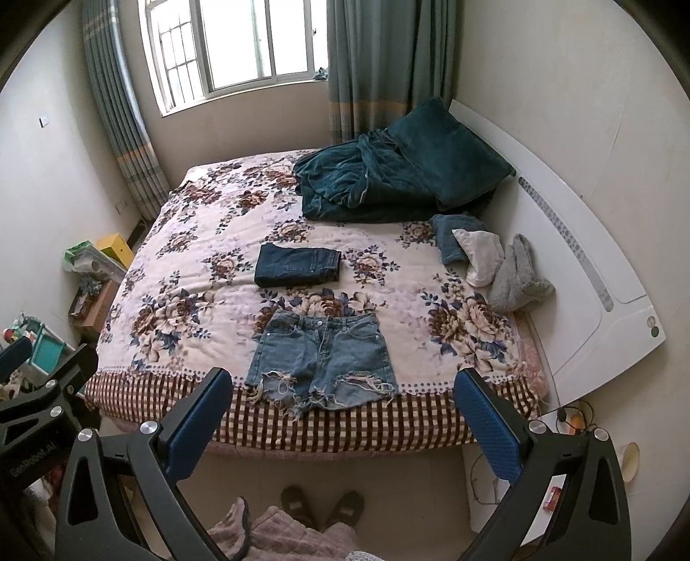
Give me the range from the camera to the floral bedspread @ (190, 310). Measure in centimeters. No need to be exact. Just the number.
88
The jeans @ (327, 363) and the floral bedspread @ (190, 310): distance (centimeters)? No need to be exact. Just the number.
56
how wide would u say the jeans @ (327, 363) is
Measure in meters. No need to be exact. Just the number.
0.43
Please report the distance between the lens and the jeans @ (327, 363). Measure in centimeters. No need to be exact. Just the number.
77
